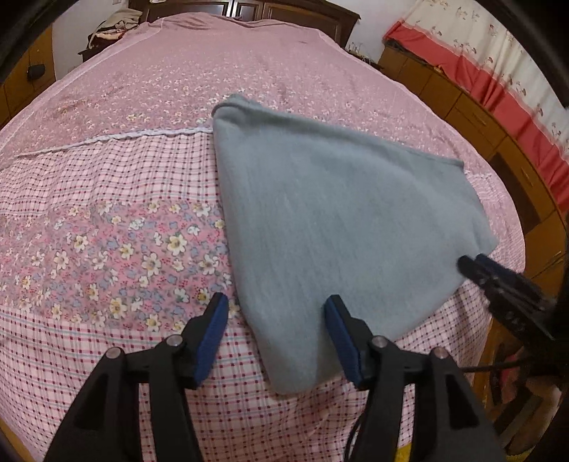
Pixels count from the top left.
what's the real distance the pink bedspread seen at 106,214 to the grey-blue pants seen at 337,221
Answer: 144 millimetres
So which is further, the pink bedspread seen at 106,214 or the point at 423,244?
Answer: the point at 423,244
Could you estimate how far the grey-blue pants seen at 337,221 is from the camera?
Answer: 131 millimetres
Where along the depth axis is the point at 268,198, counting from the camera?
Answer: 126 millimetres
